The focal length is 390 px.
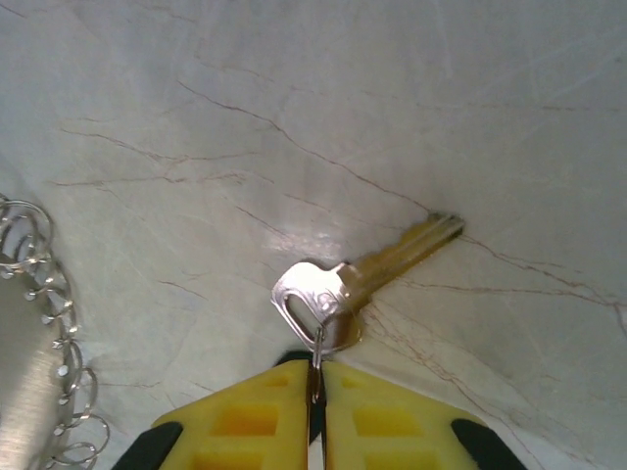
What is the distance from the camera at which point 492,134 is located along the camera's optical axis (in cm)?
7.0

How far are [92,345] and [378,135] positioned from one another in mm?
141

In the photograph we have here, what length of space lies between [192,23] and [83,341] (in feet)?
0.430

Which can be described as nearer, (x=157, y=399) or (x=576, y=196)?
(x=576, y=196)

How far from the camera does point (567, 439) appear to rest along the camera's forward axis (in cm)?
8.4

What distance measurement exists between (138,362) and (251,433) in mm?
89

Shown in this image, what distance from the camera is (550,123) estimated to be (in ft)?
0.216

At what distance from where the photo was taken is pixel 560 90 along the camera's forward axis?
64 mm

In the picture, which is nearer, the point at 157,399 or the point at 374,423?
the point at 374,423

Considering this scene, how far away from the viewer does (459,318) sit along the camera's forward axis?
0.278ft

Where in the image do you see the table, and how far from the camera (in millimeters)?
[147,78], 98 millimeters

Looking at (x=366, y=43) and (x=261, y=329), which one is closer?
(x=366, y=43)

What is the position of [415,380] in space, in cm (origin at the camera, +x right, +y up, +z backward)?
(2.6, -3.6, -9.5)

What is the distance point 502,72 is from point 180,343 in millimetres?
118

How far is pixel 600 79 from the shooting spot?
0.061 meters

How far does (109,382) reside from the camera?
15.8 cm

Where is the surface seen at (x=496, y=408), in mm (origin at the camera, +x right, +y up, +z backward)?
(43, -40, -88)

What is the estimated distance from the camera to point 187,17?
3.44 inches

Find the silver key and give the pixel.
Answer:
(345, 284)
